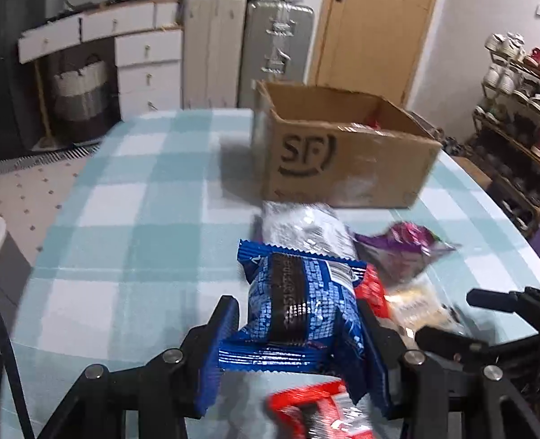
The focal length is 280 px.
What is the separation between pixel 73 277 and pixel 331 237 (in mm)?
262

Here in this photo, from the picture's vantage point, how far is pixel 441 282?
0.866ft

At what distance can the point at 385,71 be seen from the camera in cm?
203.2

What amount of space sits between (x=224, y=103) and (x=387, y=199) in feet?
4.470

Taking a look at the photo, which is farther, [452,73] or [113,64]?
[452,73]

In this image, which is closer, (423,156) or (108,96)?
(423,156)

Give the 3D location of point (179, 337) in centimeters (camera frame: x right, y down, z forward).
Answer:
(-7.4, 9.3, 19.9)

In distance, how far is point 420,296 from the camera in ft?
0.755

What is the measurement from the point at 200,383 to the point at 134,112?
5.556 feet

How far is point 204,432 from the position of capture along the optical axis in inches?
5.67

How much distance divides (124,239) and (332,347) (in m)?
0.253

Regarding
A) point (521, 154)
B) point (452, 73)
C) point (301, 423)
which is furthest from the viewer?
point (452, 73)

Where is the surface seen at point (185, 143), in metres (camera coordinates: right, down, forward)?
(-0.142, -0.127, 0.437)

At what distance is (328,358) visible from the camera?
9.2 cm

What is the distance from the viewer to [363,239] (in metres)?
0.281

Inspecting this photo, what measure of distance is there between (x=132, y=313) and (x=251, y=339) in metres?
0.166

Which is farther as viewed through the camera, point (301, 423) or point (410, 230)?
point (410, 230)

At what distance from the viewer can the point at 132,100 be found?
53.28 inches

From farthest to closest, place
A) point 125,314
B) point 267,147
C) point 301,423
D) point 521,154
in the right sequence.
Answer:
point 521,154, point 267,147, point 125,314, point 301,423

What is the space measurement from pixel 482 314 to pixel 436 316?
0.091 m

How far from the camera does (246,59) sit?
133.5 cm

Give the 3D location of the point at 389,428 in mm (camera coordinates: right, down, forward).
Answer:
(87, 157, 149)

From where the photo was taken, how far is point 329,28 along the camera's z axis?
171.3 centimetres
